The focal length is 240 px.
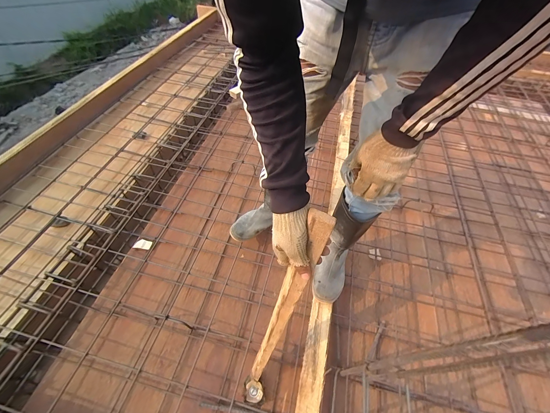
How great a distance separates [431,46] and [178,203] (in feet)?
3.505

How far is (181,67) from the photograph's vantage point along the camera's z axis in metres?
1.953

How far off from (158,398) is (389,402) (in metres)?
0.698

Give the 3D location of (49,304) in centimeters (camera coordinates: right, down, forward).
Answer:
(-81.6, 35.5, 86.0)

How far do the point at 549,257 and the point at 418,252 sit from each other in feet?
1.951

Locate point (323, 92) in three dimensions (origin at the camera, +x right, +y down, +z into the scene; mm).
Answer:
(112, -264, 549)

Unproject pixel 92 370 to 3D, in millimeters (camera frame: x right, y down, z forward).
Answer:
(-571, 512, 743)

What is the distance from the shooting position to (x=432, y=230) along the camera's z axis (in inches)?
44.96

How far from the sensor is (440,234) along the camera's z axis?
112.9cm

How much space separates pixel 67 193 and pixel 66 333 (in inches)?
24.73

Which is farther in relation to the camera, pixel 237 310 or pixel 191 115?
pixel 191 115

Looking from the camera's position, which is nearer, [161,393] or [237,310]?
[161,393]

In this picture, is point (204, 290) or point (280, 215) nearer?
point (280, 215)

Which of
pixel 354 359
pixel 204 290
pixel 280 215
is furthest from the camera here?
pixel 204 290

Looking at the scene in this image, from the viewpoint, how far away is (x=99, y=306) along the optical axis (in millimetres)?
852

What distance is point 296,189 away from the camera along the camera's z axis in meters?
0.385

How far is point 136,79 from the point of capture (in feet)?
5.482

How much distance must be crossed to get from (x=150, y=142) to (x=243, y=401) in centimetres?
138.4

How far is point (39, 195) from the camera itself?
104.4 cm

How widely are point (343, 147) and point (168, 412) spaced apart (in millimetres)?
1320

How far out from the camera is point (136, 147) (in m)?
1.348

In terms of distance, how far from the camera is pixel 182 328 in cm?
82.8

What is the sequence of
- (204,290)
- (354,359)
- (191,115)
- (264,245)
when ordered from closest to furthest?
1. (354,359)
2. (204,290)
3. (264,245)
4. (191,115)
